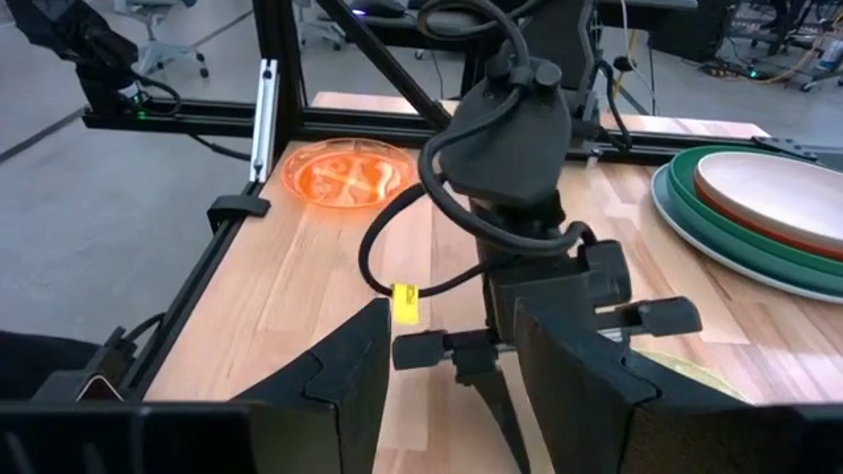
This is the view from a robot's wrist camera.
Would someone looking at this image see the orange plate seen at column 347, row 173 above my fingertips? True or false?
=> True.
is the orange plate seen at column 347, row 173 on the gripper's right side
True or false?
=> false
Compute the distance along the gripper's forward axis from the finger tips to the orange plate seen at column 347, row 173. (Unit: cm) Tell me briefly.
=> It's 41.2 centimetres.
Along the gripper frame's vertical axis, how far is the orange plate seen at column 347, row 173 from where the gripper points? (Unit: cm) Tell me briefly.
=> Shift 4.9 centimetres down.
